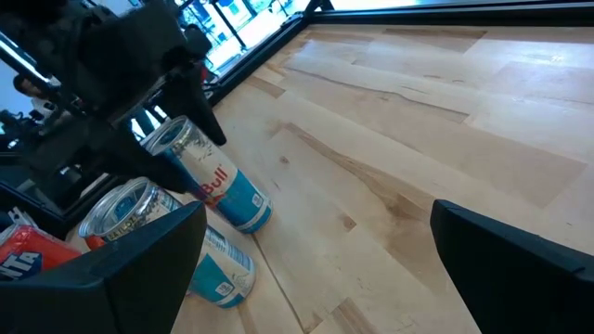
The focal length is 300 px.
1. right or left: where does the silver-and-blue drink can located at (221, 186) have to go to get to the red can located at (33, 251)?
Left
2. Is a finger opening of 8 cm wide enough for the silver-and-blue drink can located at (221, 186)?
Yes
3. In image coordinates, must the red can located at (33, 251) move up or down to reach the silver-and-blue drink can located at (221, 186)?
Up
